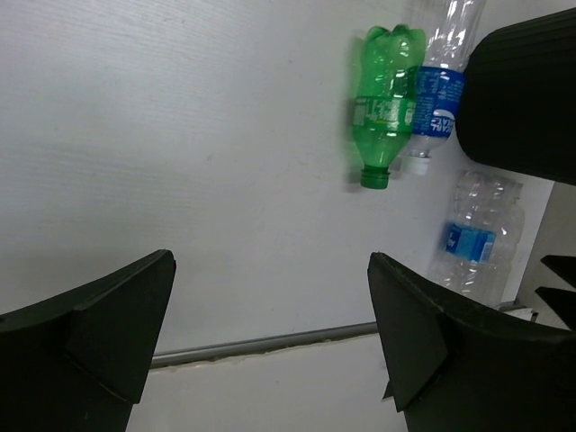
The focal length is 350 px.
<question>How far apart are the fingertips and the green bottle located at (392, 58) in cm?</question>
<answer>roughly 27.5cm</answer>
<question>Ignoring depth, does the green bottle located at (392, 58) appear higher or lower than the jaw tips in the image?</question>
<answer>higher</answer>
